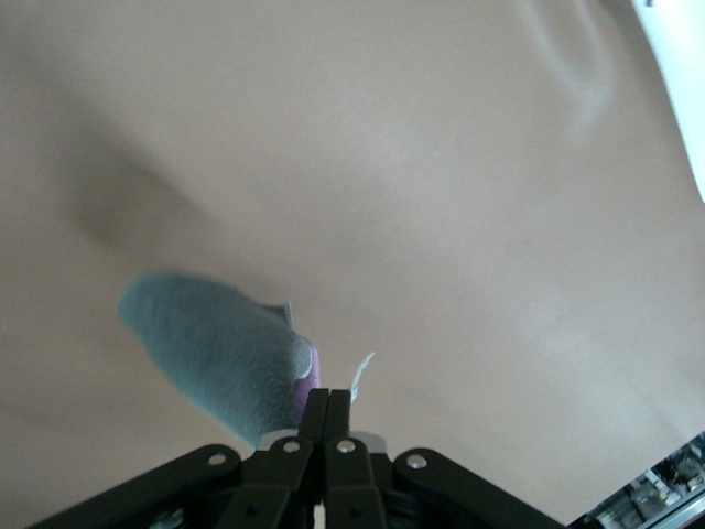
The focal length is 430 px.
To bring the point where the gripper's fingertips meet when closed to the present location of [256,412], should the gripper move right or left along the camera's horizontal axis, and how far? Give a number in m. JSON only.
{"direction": "left", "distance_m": 0.031}

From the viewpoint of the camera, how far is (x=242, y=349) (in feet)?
0.650

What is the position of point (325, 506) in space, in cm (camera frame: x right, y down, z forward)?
(-0.6, 4.9, 8.8)

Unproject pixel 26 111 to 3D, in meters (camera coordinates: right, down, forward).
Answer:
(-0.280, -0.134, 0.361)

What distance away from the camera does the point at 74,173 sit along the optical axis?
39.4 centimetres

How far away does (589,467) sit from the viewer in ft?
3.365

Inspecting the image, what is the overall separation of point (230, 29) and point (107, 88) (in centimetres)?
11.9

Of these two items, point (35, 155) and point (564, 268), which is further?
point (564, 268)

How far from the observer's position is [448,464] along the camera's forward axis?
0.362 ft

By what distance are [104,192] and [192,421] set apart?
0.336 metres

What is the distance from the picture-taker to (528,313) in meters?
0.675

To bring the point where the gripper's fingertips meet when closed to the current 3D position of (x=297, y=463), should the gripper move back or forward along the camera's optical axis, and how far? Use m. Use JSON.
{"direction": "back", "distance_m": 0.053}

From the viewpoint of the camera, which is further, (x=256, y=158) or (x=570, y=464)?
(x=570, y=464)

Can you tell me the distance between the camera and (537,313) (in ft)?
2.234

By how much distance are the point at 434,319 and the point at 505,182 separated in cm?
21.3

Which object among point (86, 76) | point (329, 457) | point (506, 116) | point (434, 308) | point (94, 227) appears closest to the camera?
point (329, 457)

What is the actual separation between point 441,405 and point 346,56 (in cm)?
56.2

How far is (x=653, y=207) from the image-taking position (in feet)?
2.092

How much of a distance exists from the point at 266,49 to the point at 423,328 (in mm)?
415

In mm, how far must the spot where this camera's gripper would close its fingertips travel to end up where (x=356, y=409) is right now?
529

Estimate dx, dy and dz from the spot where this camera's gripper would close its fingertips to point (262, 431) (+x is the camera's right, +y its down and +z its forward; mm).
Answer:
(-27, 2, 5)

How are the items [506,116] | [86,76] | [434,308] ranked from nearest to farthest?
[86,76], [506,116], [434,308]

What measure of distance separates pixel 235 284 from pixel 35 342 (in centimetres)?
22.3

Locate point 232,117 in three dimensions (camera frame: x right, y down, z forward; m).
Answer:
(-0.118, -0.146, 0.409)

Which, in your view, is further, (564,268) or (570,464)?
(570,464)

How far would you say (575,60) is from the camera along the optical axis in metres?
0.481

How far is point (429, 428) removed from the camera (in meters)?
0.751
